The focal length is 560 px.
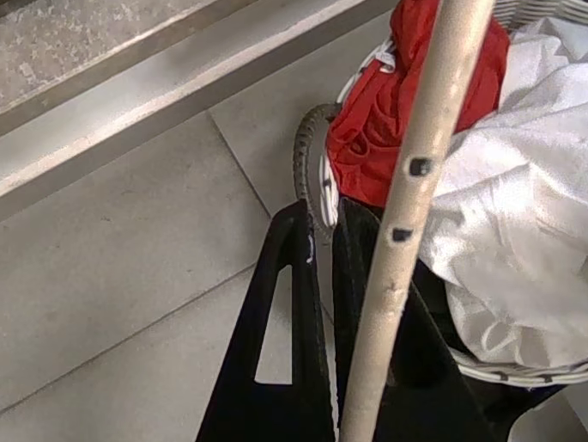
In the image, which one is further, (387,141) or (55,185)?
(55,185)

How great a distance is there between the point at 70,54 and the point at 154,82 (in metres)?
0.165

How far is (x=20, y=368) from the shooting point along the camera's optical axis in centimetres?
76.6

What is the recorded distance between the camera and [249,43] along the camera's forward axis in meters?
0.770

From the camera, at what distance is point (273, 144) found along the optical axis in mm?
844

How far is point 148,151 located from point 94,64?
0.880 feet

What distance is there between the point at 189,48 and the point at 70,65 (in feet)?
0.550

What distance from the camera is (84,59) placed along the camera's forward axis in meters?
0.560

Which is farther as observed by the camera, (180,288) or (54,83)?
(180,288)

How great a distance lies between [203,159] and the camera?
830mm

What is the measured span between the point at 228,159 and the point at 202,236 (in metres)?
0.120

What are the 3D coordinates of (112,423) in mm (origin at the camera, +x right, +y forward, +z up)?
(-256, 764, -283)

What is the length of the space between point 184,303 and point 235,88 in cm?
32.3

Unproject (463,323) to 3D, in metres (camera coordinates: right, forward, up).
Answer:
(0.140, 0.467, -0.085)

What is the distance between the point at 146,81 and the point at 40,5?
0.532 feet

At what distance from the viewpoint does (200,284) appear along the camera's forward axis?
80.1 cm

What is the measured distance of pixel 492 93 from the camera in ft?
1.533

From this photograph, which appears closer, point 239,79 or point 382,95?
point 382,95

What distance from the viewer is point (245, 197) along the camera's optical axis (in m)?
0.827

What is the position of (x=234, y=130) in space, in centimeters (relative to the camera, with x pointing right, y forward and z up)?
(-9.0, 84.0, 13.5)

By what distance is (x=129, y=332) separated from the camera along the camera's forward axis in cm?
78.4
